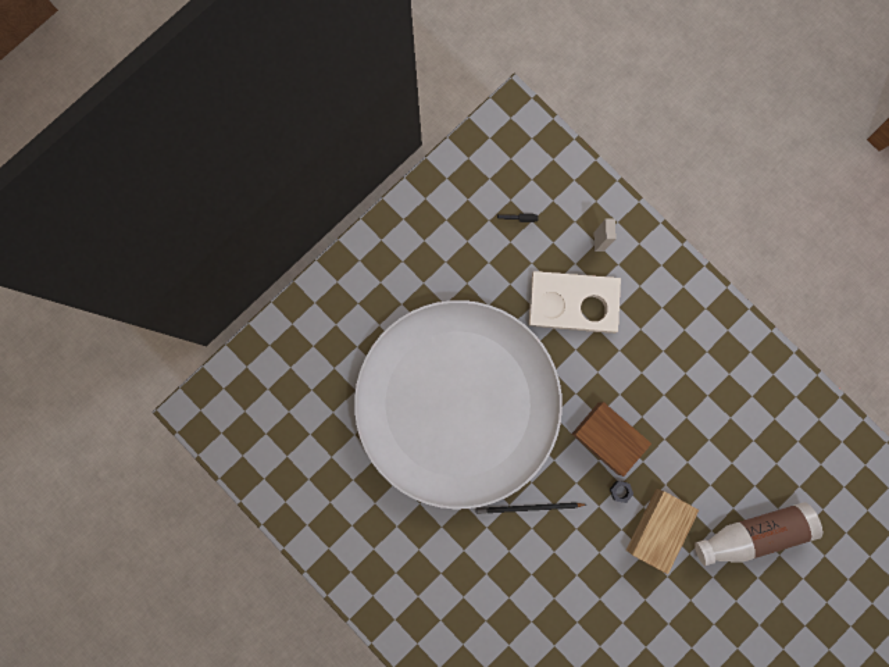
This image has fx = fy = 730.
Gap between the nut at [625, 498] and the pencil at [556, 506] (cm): 3.5
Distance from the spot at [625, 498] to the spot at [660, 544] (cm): 7.0
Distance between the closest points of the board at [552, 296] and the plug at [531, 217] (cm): 7.1
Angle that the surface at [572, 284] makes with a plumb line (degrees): 90
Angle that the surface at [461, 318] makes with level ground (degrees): 28
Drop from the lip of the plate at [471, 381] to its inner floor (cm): 2.9
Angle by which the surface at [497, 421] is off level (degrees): 0
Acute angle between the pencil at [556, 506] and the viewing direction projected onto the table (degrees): 86
